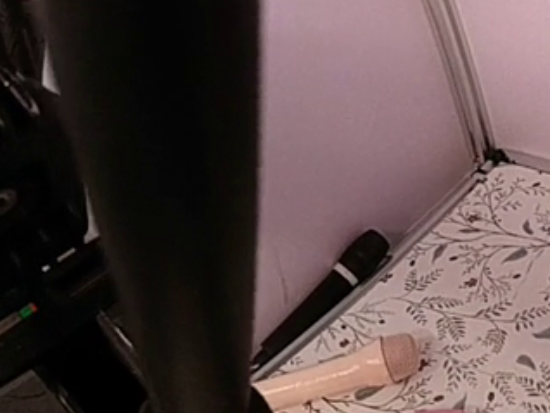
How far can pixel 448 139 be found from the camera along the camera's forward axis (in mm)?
801

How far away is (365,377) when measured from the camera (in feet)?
1.815

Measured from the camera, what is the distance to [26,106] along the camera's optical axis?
9.2 cm

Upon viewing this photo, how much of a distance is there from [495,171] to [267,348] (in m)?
0.372

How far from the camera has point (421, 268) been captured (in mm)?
675

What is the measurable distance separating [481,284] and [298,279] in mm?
225

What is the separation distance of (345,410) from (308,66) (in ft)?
1.206

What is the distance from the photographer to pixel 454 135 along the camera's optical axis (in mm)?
806

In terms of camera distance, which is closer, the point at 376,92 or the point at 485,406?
the point at 485,406

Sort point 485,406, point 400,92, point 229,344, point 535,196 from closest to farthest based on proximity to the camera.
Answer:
point 229,344, point 485,406, point 535,196, point 400,92

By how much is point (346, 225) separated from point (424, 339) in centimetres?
20.1

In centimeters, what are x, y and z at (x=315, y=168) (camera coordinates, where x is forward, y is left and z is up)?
(68.9, -4.8, 4.4)

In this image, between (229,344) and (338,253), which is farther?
(338,253)

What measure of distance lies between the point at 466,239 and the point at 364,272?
13.1cm

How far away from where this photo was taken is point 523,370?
50.9cm

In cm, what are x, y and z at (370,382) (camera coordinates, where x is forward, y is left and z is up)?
(55.4, -9.6, -17.1)

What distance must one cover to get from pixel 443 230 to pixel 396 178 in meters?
0.100

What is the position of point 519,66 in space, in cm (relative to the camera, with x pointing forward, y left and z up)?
(68.4, -31.0, 16.8)

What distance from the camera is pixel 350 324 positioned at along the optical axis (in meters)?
0.651

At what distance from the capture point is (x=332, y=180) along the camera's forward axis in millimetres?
709

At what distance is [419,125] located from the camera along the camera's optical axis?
0.762 meters

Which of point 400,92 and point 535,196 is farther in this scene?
point 400,92

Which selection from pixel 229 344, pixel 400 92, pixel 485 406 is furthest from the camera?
pixel 400 92
